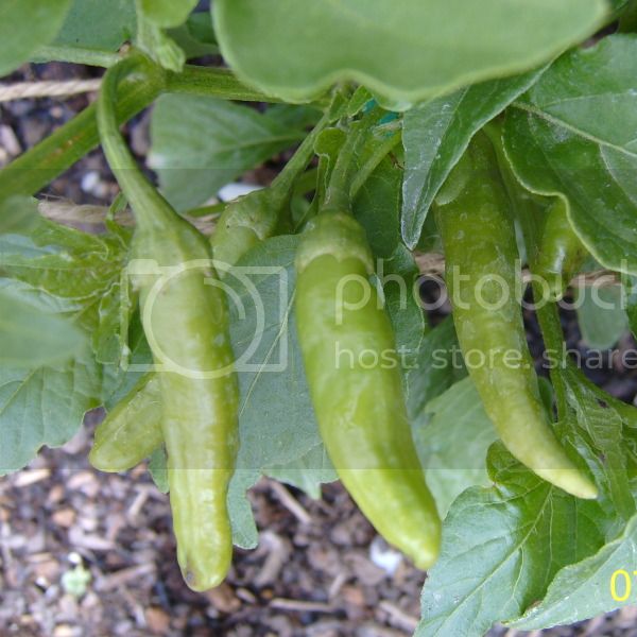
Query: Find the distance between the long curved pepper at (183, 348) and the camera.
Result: The long curved pepper at (183, 348) sits about 0.249 m away.
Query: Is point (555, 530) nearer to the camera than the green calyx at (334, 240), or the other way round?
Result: The green calyx at (334, 240) is nearer.
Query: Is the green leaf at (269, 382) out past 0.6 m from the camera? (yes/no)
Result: No.
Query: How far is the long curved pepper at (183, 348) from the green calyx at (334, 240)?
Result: Looks like 0.039 m.
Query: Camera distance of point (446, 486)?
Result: The depth is 0.408 m.
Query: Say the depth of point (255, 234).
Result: Its depth is about 0.289 m.
